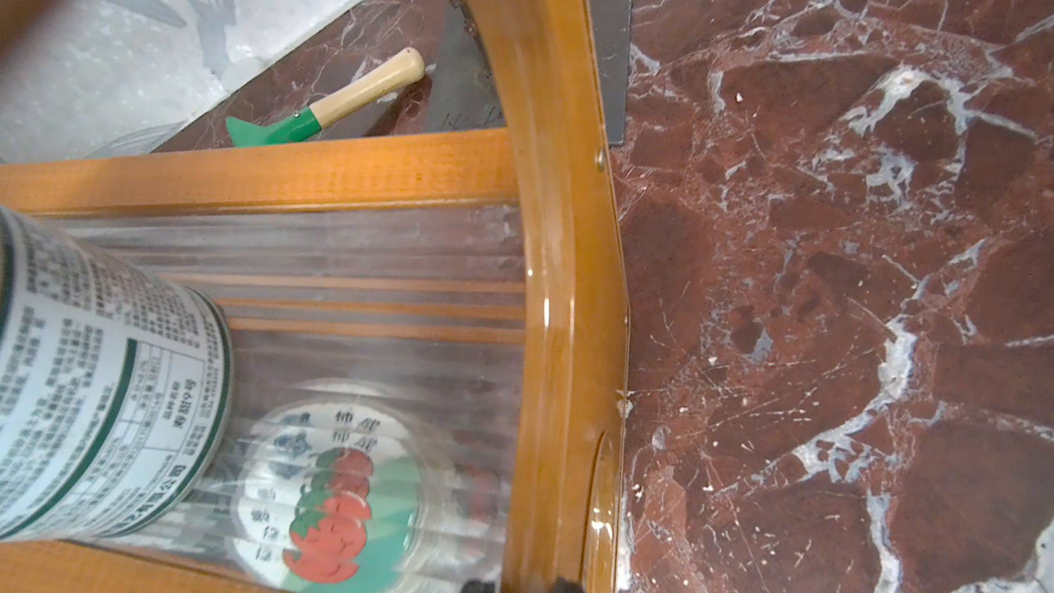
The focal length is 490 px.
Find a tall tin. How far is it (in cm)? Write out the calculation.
Position in the image: (31, 368)
Edge pixels: (32, 221), (32, 539)
Size in pixels = 539 - 221 = 318 px
True size: about 6.9 cm
Depth = focal length * true size / size in pixels = 490 * 6.9 / 318 = 10.6 cm
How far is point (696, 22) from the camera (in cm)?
33.6
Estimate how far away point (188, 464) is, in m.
0.133
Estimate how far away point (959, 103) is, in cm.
27.5
